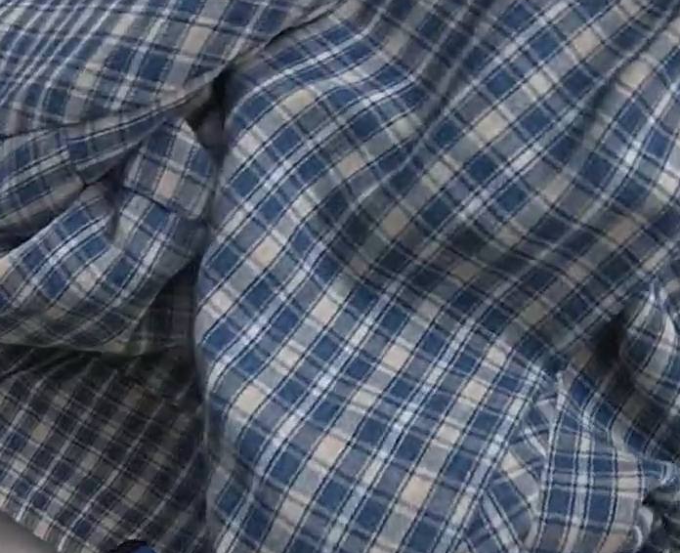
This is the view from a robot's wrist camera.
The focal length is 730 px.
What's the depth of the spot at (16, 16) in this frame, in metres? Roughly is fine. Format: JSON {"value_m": 0.15}
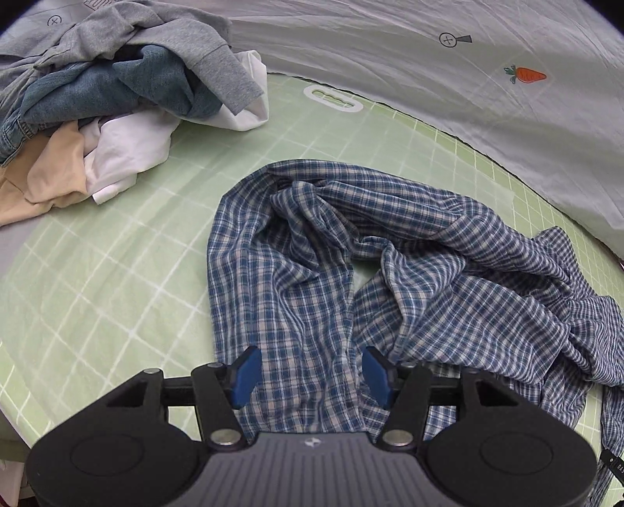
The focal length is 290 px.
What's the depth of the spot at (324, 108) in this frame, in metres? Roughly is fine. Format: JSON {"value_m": 0.38}
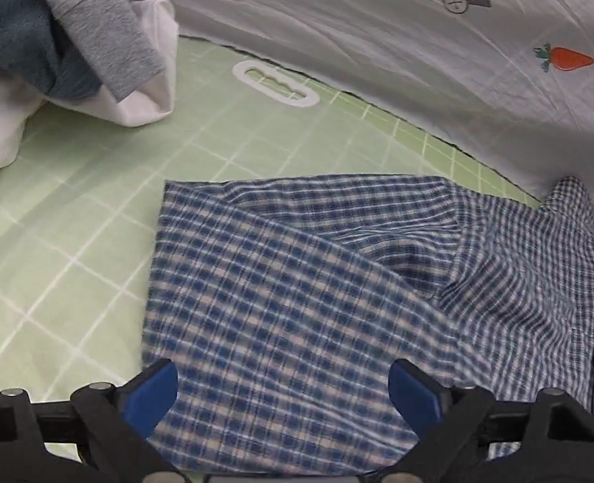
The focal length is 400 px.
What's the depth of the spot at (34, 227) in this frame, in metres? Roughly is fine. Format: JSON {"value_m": 0.22}
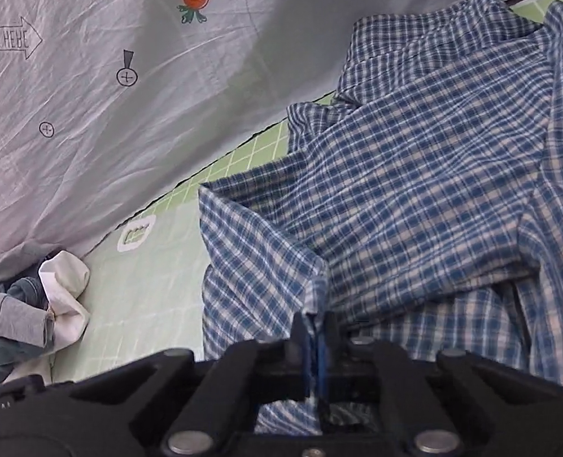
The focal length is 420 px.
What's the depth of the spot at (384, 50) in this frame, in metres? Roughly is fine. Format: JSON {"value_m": 0.35}
